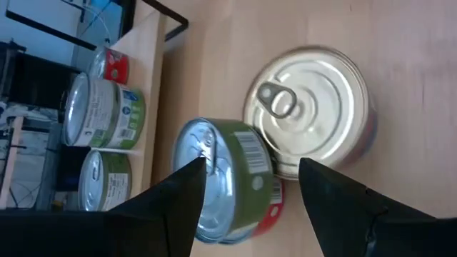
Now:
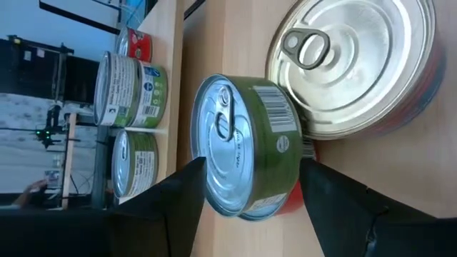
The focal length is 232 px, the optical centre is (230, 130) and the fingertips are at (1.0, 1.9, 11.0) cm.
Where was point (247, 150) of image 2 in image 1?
[228, 187]
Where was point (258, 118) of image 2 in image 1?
[238, 161]
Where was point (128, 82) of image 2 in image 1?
[106, 106]
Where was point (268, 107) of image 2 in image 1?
[246, 151]
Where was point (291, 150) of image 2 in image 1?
[264, 188]
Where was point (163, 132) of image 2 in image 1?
[138, 154]
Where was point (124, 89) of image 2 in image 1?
[102, 113]
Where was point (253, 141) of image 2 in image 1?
[235, 181]
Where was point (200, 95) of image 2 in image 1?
[184, 131]
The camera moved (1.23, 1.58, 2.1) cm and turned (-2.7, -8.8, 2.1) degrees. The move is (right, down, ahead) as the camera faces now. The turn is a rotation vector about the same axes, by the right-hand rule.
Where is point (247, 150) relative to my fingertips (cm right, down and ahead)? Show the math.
Same point in image 1: (228, 187)
Lens distortion: small
Corrected for the turn = (228, 187) rotated by (2.7, 8.8, -2.1) degrees = (266, 175)
Parallax in y = 175 - 150 = 25 px
Pixels from centre = 175 - 130 = 45 px
Depth = (focal length * move down - pixels from centre * move ahead) / parallax = (232 * 1.58 - 45 * 2.1) / 25 = (366.56 - 94.5) / 25 = 272.06 / 25 = 10.9 cm
Right of the camera = (x - centre x) * depth / focal length = (247 - 230) * 10.9 / 232 = 0.8 cm
Down from the camera = (y - centre y) * depth / focal length = (150 - 130) * 10.9 / 232 = 0.9 cm
Offset = (right, down, depth) - fingertips = (0.8, 0.9, 10.9) - (1.0, 1.9, 11.0) = (-0.2, -1.0, -0.1) cm
Would closing now pinch that exact spot? yes
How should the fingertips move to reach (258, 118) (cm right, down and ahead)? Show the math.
Same point in image 1: (238, 161)
Lens distortion: small
Corrected for the turn = (238, 161) rotated by (2.7, 8.8, -2.1) degrees = (275, 149)
Parallax in y = 149 - 118 = 31 px
Pixels from centre = 149 - 130 = 19 px
Depth = (focal length * move down - pixels from centre * move ahead) / parallax = (232 * 1.58 - 19 * 2.1) / 31 = (366.56 - 39.9) / 31 = 326.66 / 31 = 10.5 cm
Right of the camera = (x - centre x) * depth / focal length = (258 - 230) * 10.5 / 232 = 1.3 cm
Down from the camera = (y - centre y) * depth / focal length = (118 - 130) * 10.5 / 232 = -0.5 cm
Offset = (right, down, depth) - fingertips = (1.3, -0.5, 10.5) - (1.0, 1.9, 11.0) = (0.3, -2.4, -0.5) cm
Would closing now pinch that exact spot? no
